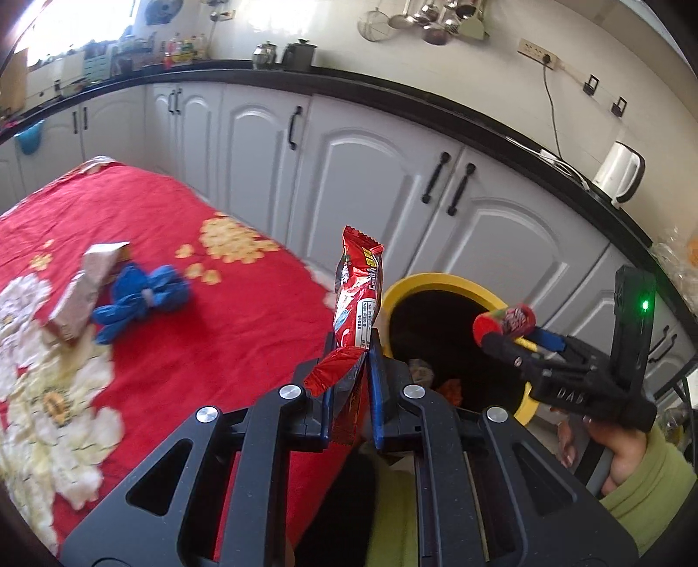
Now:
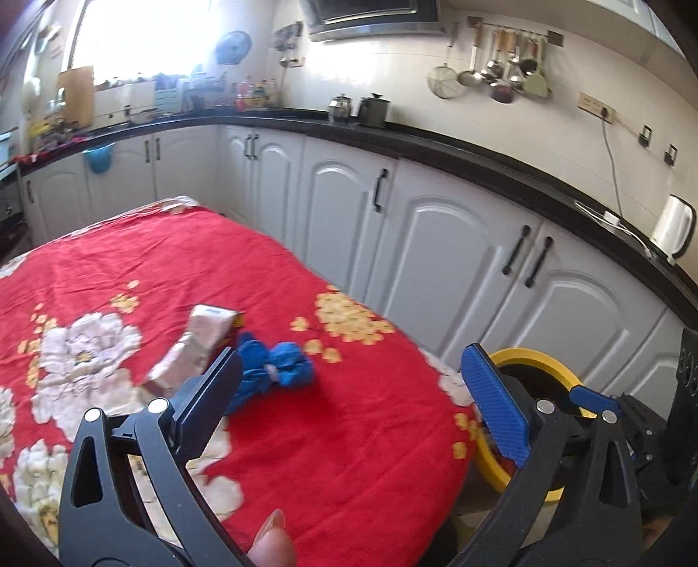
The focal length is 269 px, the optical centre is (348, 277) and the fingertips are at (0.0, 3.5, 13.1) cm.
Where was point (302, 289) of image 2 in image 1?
[192, 218]
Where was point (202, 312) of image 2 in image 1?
[95, 250]
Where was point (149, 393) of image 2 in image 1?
[50, 333]
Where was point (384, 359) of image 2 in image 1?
[264, 276]
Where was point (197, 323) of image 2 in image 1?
[90, 260]
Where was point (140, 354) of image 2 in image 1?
[48, 303]
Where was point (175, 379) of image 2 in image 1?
[70, 316]
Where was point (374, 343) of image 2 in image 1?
[255, 260]
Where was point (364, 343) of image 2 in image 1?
[244, 262]
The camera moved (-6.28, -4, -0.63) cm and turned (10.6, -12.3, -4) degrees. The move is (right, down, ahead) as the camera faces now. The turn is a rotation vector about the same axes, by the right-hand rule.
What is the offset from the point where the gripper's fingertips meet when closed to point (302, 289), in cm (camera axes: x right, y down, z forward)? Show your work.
Match in image 1: (192, 218)
Lens distortion: too large to triangulate
Estimated depth ≈ 32.1 cm
Right of the camera = (x - centre x) · depth / focal length = (302 - 348) · 32.1 / 269 = -5.5 cm
Down from the camera = (y - centre y) · depth / focal length = (289 - 277) · 32.1 / 269 = 1.4 cm
Offset = (right, down, depth) - fingertips = (-5.5, 1.4, 32.1) - (0.0, 3.5, 13.1) = (-5.5, -2.1, 19.0) cm
Would the fingertips close on that exact spot? no
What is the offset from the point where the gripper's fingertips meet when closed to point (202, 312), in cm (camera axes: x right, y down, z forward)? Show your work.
Match in image 1: (95, 250)
Lens distortion: too large to triangulate
Estimated depth ≈ 23.0 cm
Right of the camera ≈ -14.0 cm
Down from the camera ≈ 3.4 cm
Offset = (right, down, depth) - fingertips = (-14.0, 3.4, 23.0) - (0.0, 3.5, 13.1) = (-14.0, -0.1, 9.9) cm
Would the fingertips close on that exact spot? no
